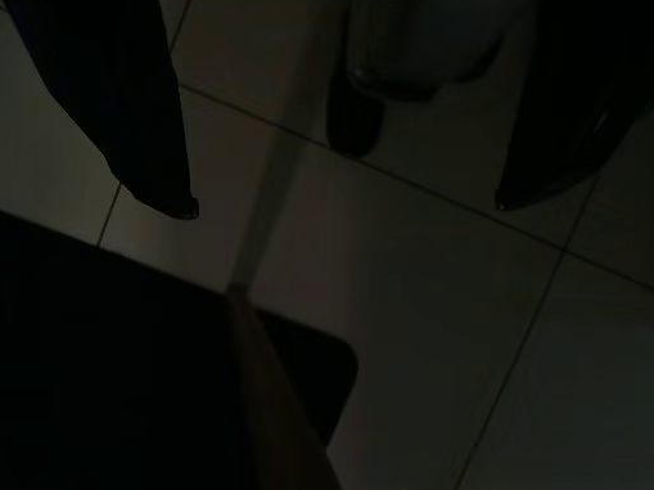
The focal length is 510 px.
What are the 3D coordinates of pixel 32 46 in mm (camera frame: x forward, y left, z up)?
(69, 40, 27)

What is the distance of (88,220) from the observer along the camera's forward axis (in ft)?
2.110

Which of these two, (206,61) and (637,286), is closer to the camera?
(206,61)

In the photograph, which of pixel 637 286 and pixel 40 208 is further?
pixel 637 286

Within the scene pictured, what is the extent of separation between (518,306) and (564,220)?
0.136 m

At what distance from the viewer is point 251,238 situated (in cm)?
67.3

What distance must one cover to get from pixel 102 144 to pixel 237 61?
0.603 m

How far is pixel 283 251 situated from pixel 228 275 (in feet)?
0.263

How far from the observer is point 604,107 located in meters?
0.079

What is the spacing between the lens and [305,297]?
27.42 inches

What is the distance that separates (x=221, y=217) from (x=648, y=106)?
61.7cm

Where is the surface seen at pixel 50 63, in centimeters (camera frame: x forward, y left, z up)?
(6.9, 3.8, 2.5)

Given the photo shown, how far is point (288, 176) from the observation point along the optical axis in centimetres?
67.1

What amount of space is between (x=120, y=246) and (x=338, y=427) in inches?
15.65

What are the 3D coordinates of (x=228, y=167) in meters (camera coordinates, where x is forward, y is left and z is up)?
(0.660, 0.128, 0.099)

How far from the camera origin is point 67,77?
0.070 m

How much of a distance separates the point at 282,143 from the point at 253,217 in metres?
0.103

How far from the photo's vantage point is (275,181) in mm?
669

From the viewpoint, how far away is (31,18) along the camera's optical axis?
6.4 cm

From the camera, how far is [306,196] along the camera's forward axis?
0.679 meters

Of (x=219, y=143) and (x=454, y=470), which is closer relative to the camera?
(x=219, y=143)
